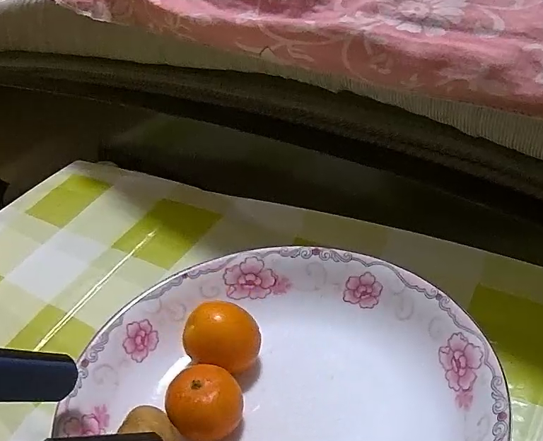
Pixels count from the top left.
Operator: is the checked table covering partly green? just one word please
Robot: yes
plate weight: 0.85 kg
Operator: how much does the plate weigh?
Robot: the plate weighs 0.85 kg.
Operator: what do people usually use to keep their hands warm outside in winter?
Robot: gloves or mittens
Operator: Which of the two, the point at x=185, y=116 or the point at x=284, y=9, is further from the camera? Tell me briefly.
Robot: The farther one is the point at x=185, y=116.
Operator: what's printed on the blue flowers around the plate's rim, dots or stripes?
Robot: the flowers on the plate's rim are pink, not blue.
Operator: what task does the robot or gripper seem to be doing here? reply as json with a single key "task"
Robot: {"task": "picking up or placing fruit on a plate"}
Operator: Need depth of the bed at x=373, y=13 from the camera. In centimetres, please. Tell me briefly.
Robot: Somewhere near 23.7 cm.
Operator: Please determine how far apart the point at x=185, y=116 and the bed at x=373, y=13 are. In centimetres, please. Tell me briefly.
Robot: It's about 16.6 cm.
